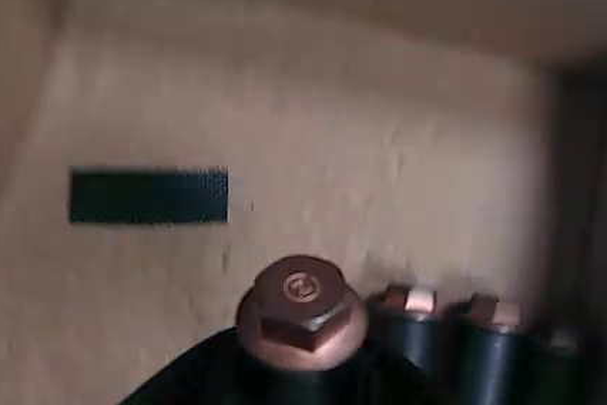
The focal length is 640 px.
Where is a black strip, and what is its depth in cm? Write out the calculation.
Location: (107, 196)
Endpoints: (70, 196), (227, 197)
Size in the image = √((227 - 70)² + (197 - 196)²) = 157 px
Physical size ≈ 5.2 cm
Depth = focal length × physical size / size in the image = 640 × 5.2 / 157 = 21.2 cm
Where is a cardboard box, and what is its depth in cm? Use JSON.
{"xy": [459, 103], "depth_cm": 22.4}
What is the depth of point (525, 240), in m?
0.22
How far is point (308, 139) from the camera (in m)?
0.22
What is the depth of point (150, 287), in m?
0.21
